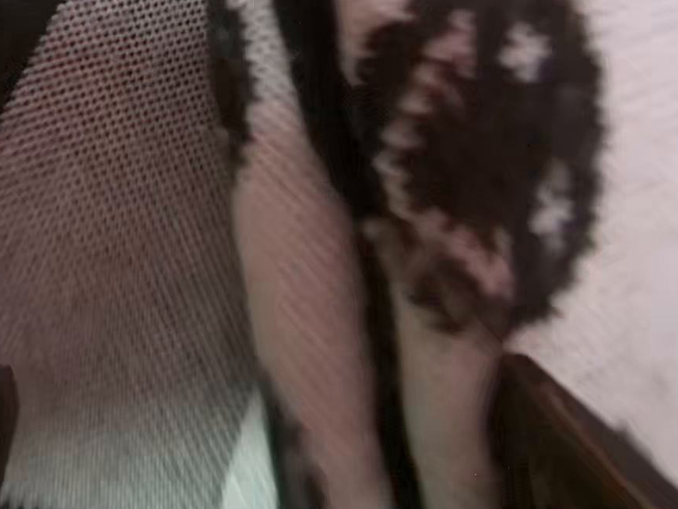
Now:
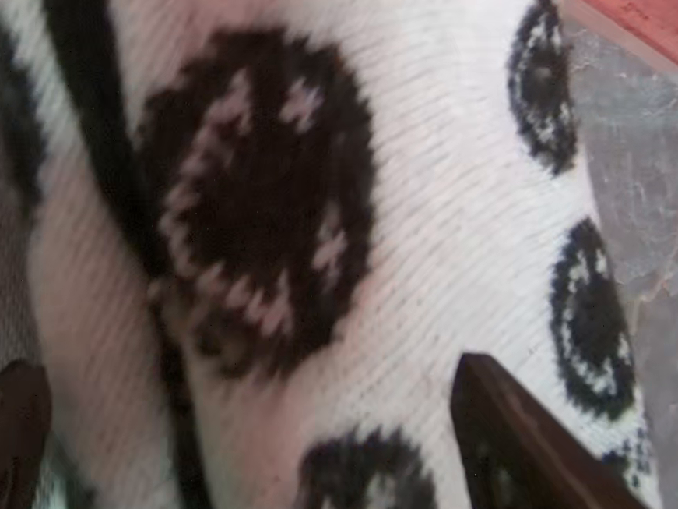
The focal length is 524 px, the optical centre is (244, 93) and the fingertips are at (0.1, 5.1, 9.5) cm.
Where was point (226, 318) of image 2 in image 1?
[449, 268]
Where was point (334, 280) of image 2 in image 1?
[559, 250]
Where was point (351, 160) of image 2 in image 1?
[578, 118]
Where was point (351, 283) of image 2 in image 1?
[572, 255]
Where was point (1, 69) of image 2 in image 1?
[213, 12]
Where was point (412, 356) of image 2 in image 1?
[641, 351]
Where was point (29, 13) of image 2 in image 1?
out of view
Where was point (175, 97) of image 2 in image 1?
[399, 31]
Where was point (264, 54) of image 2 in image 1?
out of view
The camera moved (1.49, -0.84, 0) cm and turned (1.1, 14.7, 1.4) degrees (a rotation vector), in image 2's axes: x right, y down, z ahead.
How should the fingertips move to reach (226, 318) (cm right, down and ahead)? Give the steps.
Match in image 1: (449, 268)
Lens distortion: small
Without the rotation = (449, 268) rotated by (-1.1, -14.7, -1.4) degrees = (310, 265)
Shift in x = 310 - 226 = 84 px
Pixels from centre = 310 - 244 = 66 px
Depth = (focal length * move right - pixels from centre * move ahead) / shift = (524 * 1.49 - 66 * 0) / 84 = (780.76 - 0) / 84 = 780.76 / 84 = 9.3 cm
Right of the camera: about -0.3 cm
Down from the camera: about 3.7 cm
Offset = (right, down, depth) - fingertips = (-0.3, 3.7, 9.3) - (0.1, 5.1, 9.5) = (-0.4, -1.4, -0.2) cm
Between the fingers? maybe
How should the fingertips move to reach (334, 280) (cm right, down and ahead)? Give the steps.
Match in image 1: (559, 250)
Lens distortion: small
Without the rotation = (559, 250) rotated by (-1.1, -14.7, -1.4) degrees = (402, 238)
Shift in x = 402 - 334 = 68 px
Pixels from centre = 402 - 244 = 158 px
Depth = (focal length * move right - pixels from centre * move ahead) / shift = (524 * 1.49 - 158 * 0) / 68 = (780.76 - 0) / 68 = 780.76 / 68 = 11.5 cm
Right of the camera: about 2.0 cm
Down from the camera: about 3.8 cm
Offset = (right, down, depth) - fingertips = (2.0, 3.8, 11.5) - (0.1, 5.1, 9.5) = (1.9, -1.3, 2.0) cm
Between the fingers? no
